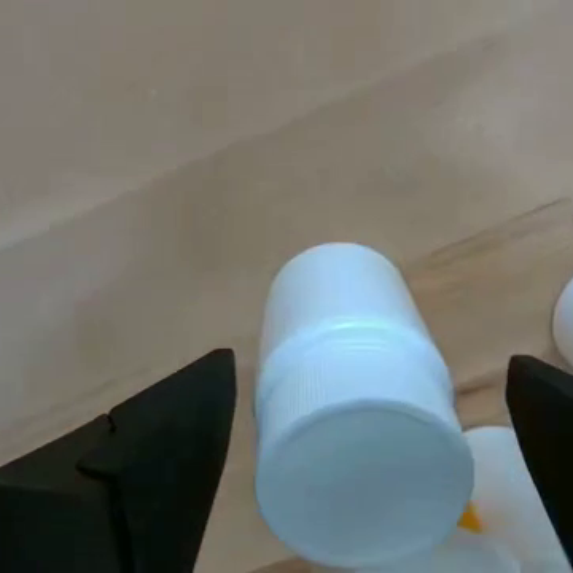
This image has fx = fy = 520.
Question: Tell me the end-effector-frame translation to the white cap at [366, 470]. Use cm. No need to be exact. Return JSON. Use signs: + is right and up and forward.
Answer: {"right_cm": 0, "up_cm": 0, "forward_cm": -3}

